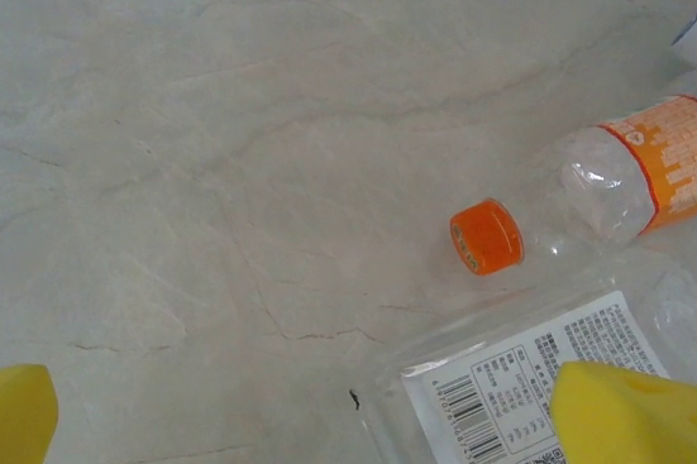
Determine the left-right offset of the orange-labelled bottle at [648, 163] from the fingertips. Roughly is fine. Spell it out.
Fourteen centimetres to the right.
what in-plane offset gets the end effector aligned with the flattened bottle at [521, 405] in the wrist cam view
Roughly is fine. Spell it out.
Eight centimetres to the right, then seven centimetres down.
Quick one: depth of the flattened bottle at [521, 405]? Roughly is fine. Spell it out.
Eighteen centimetres.
